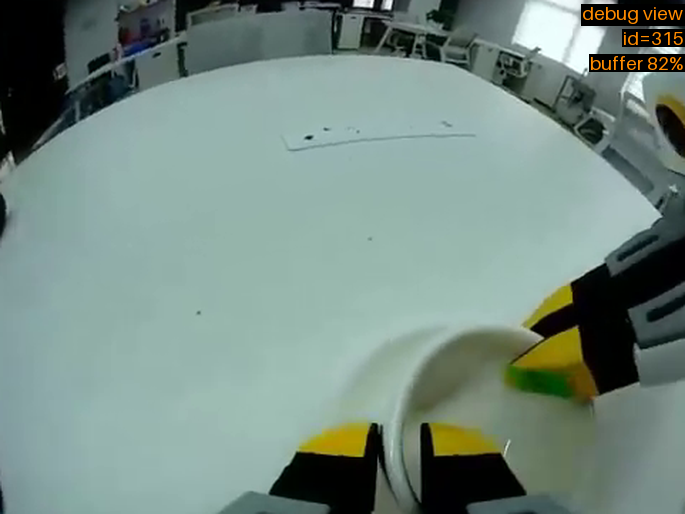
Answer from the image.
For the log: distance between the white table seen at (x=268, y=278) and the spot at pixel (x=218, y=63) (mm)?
865 mm
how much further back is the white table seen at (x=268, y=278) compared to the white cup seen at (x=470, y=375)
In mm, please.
106 mm
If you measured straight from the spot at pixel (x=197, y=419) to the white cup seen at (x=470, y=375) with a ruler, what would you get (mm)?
156 mm
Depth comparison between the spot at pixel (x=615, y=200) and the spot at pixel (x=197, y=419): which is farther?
the spot at pixel (x=615, y=200)
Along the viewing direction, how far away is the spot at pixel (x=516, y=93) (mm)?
3506 mm
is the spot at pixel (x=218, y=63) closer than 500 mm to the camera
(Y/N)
N
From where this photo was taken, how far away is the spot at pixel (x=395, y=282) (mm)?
221 mm
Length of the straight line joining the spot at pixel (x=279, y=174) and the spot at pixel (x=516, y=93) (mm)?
4780 mm
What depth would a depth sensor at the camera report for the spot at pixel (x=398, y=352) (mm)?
177 mm
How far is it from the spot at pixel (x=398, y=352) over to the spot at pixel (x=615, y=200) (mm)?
535 mm
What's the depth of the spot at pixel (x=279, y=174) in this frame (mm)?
307 mm
